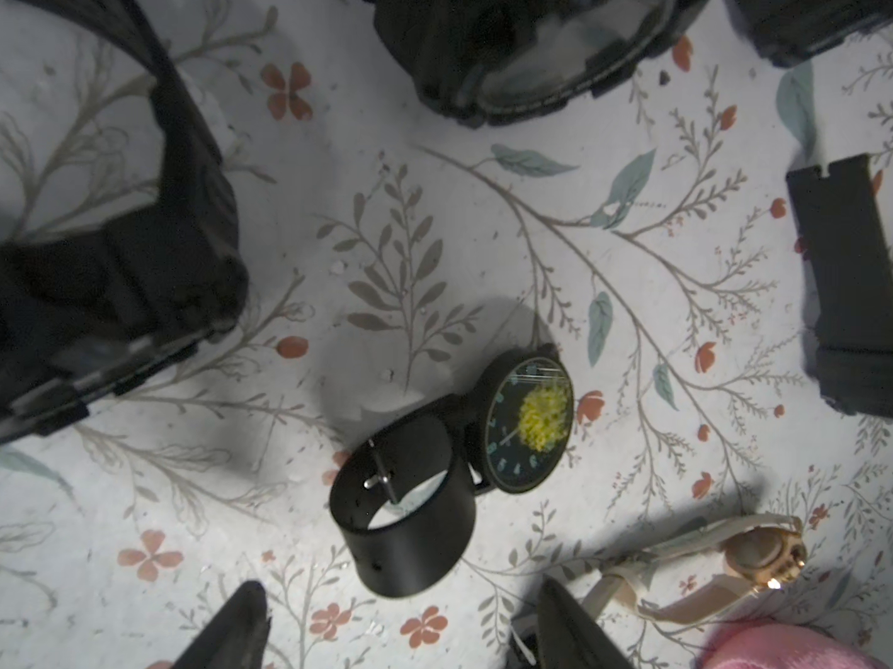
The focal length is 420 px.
Query: Can you tell me which way the gripper should slide sideways to line up with the chunky black watch at x=500, y=53?
Result: right
Query: Should the gripper move down or up in the image to line up with the chunky black watch at x=500, y=53?
Result: up
